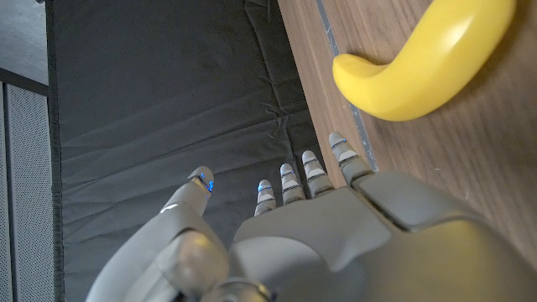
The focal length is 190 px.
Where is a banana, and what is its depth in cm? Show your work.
Pixel: (424, 62)
Endpoints: (416, 26), (455, 94)
Apparent size = sqrt((455 - 416)**2 + (94 - 26)**2) = 78 px
Real size ~ 3.8 cm
Depth = focal length * real size / apparent size = 190 * 3.8 / 78 = 9.3 cm
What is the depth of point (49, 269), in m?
0.556
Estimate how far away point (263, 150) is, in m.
0.550
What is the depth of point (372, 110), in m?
0.145
